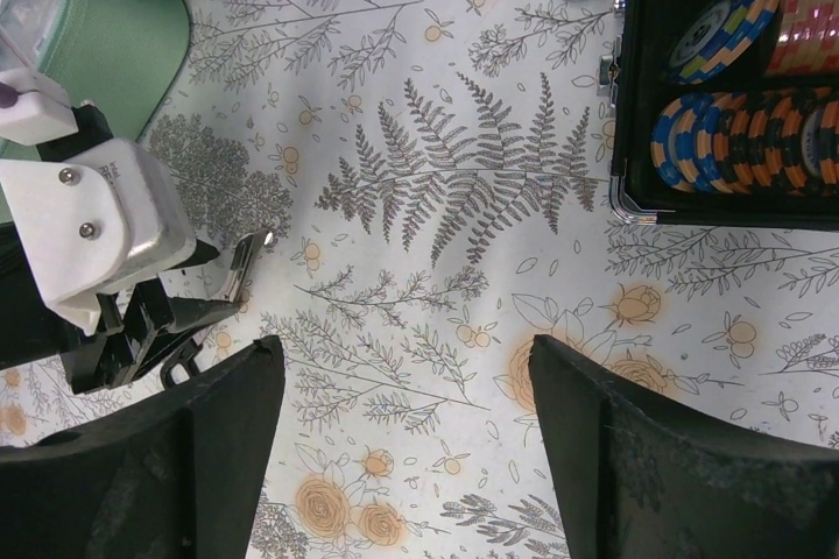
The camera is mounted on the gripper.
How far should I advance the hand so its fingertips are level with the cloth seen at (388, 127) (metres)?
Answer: About 0.165 metres.
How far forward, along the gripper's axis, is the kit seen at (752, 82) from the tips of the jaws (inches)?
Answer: Approx. 4.0 inches.
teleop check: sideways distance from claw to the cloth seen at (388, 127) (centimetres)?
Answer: Probably 1.1 centimetres left.
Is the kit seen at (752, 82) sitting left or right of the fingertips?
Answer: Going by the photo, right.
